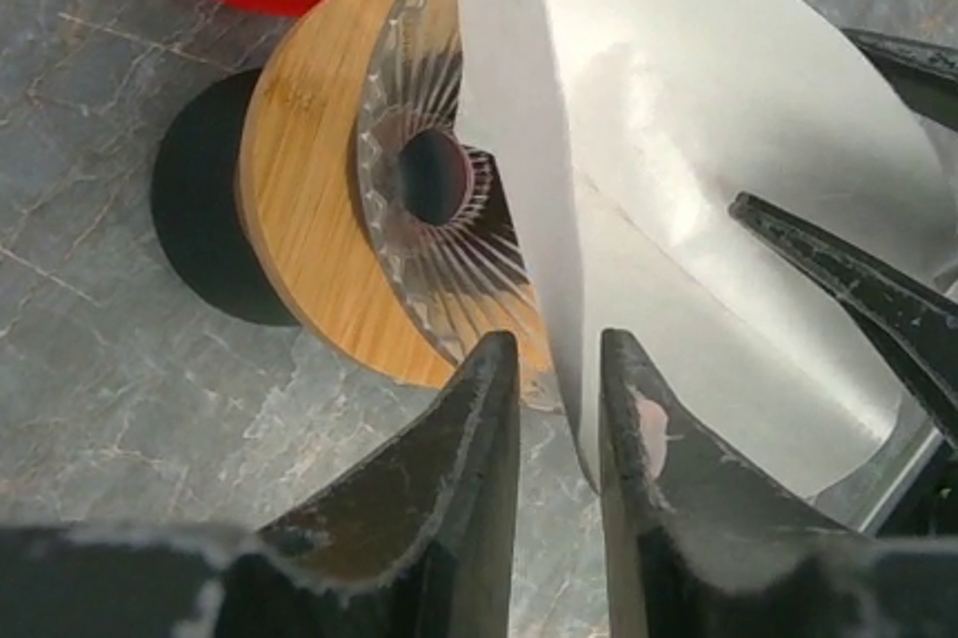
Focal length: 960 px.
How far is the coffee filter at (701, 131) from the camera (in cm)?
16.2
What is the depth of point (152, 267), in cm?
31.8
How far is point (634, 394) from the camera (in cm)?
11.4
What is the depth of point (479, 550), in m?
0.089
